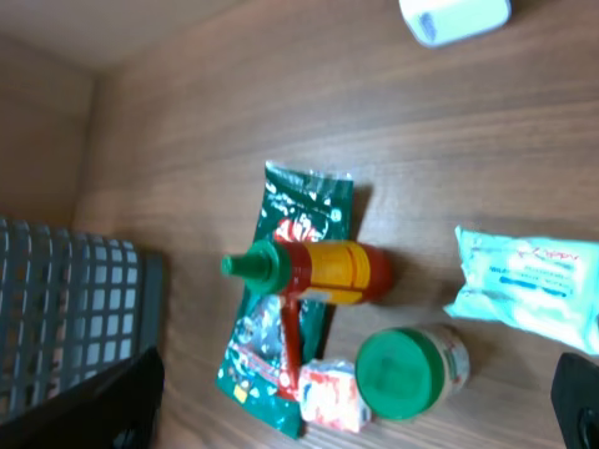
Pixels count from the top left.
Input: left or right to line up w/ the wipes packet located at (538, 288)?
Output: right
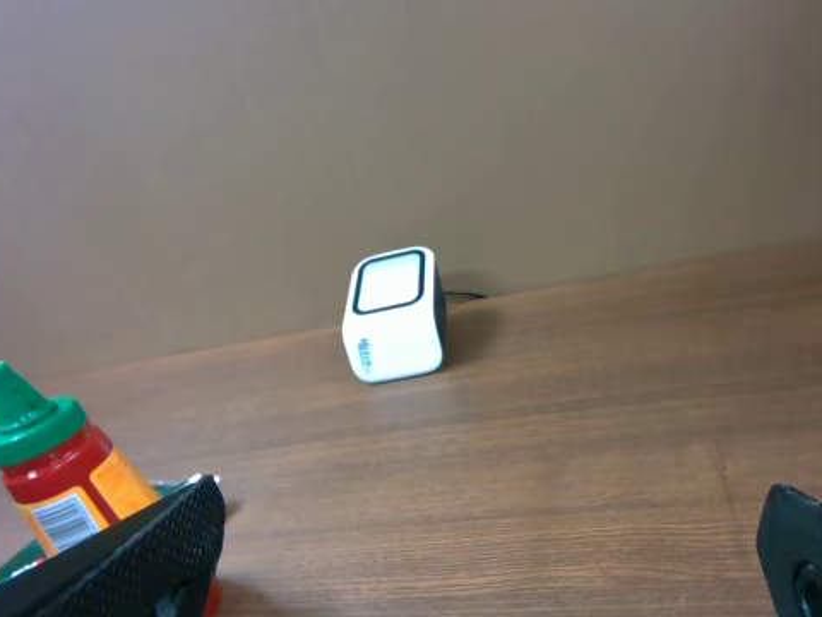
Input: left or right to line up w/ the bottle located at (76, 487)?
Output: left
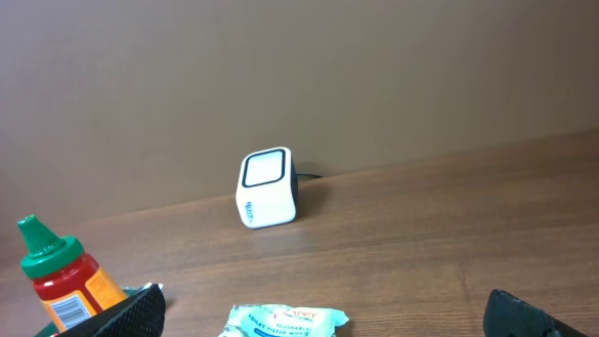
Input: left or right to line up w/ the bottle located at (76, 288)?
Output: left
